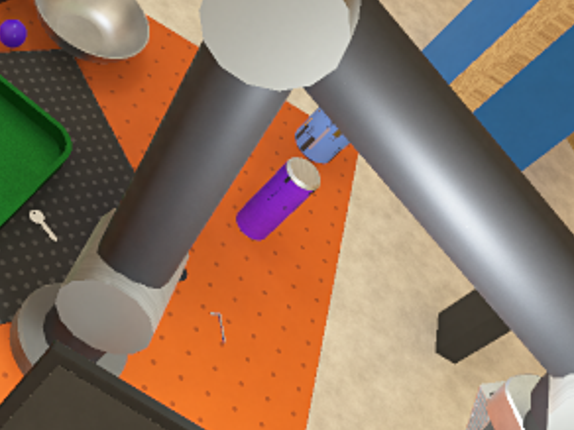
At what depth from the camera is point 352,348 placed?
2598 mm

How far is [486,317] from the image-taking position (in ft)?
8.715

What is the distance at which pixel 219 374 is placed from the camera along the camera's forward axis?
3.714 feet

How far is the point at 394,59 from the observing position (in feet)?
2.158

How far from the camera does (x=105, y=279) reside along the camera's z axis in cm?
84.6

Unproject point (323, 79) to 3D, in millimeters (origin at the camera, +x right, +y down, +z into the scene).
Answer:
(24, -95, 661)

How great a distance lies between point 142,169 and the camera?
0.790 m

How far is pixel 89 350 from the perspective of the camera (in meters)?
0.951

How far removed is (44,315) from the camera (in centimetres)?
98.5

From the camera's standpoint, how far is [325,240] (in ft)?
4.551
